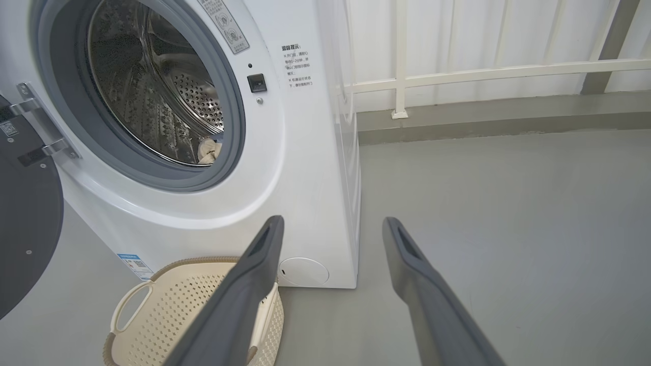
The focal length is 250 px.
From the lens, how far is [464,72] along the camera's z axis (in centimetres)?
101.5

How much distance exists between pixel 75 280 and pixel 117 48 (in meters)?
0.699

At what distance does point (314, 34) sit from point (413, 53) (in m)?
0.928

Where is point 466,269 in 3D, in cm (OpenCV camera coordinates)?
(31.2, 18.8, 54.8)

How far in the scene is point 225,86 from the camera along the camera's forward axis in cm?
33.1

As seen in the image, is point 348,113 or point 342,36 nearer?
point 342,36

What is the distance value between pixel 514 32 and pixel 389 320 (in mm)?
1163

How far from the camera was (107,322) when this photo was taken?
1.948ft

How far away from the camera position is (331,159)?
0.356 m

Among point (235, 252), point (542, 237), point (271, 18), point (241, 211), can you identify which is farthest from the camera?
point (542, 237)

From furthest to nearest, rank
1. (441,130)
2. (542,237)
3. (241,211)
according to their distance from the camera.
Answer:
(441,130) → (542,237) → (241,211)

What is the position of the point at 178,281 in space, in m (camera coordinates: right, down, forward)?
(-0.324, 0.213, 0.538)

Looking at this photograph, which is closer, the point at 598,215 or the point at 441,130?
the point at 598,215

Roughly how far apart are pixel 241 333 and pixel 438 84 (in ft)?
3.910

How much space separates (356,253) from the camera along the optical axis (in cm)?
53.7

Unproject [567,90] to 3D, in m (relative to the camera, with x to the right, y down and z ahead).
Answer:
(1.107, -0.434, 1.089)

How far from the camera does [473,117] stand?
102.7 centimetres

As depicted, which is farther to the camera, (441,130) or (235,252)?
(441,130)

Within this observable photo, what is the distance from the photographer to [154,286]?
19.67 inches

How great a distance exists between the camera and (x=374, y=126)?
1086 mm

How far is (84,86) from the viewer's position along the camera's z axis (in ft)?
1.349

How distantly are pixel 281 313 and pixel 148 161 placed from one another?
397 mm

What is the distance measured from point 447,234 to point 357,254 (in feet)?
0.834
